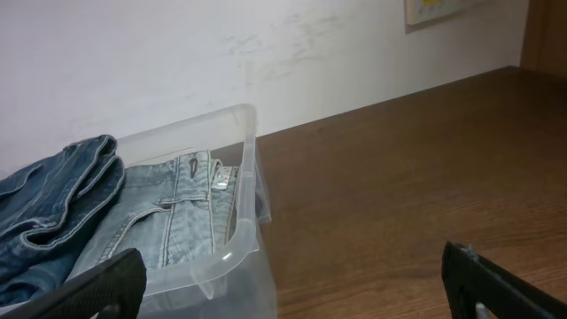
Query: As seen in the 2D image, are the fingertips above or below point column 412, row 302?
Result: The fingertips appear above point column 412, row 302 in the 2D image.
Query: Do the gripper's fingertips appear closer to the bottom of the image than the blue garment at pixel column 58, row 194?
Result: Yes.
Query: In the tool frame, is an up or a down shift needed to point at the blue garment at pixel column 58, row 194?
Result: For pointing at the blue garment at pixel column 58, row 194, the required vertical shift in the gripper's own frame is down.
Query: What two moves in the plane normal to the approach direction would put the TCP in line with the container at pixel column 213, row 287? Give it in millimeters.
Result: The in-plane displacement between the gripper axis and the container amounts to 42 mm to the left and 75 mm down.
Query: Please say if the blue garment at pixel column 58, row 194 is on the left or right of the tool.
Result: In the photo, the blue garment at pixel column 58, row 194 is found to the left of the gripper.
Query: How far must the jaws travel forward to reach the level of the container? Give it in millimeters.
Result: Along the gripper's pointing direction, the container lies ahead of the fingertips by 55 mm.
